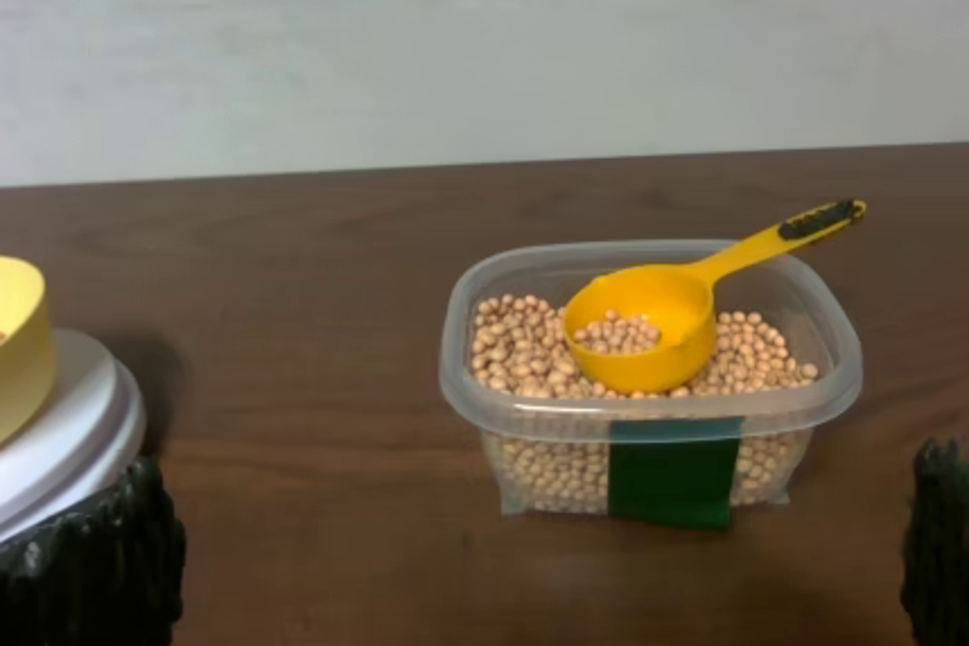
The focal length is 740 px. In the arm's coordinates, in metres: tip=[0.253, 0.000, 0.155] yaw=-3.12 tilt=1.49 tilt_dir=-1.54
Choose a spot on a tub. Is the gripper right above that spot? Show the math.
Tub: at (559, 464)
Spot straight below the gripper: below the picture
Offset right in the picture ≈ 0.002 m
Offset up in the picture ≈ 0.141 m
Picture right, in the arm's axes = (cos(yaw), sin(yaw)) = (cos(-3.12), sin(-3.12)) = (-1.000, -0.022)
Picture up, in the arm's axes = (-sin(yaw), cos(yaw)) = (0.022, -1.000)
Move = offset right · picture right + offset up · picture up = 0.002 · (-1.000, -0.022) + 0.141 · (0.022, -1.000) = (0.001, -0.141) m
Target = tip + move = (0.253, 0.000) + (0.001, -0.141) = (0.254, -0.141) m
Distance to move = √(0.001² + (-0.141)²) = 0.141 m
Lined up (within 0.02 m)? 0.141 ≥ 0.02, so no
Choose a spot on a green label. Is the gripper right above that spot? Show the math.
Green label: at (671, 482)
Spot straight below the gripper: below the picture
Offset right in the picture ≈ 0.044 m
Offset up in the picture ≈ 0.139 m
Picture right, in the arm's axes = (cos(yaw), sin(yaw)) = (cos(-3.12), sin(-3.12)) = (-1.000, -0.022)
Picture up, in the arm's axes = (-sin(yaw), cos(yaw)) = (0.022, -1.000)
Move = offset right · picture right + offset up · picture up = 0.044 · (-1.000, -0.022) + 0.139 · (0.022, -1.000) = (-0.041, -0.140) m
Target = tip + move = (0.253, 0.000) + (-0.041, -0.140) = (0.212, -0.140) m
Distance to move = √((-0.041)² + (-0.140)²) = 0.146 m
Lined up (within 0.02 m)? 0.146 ≥ 0.02, so no
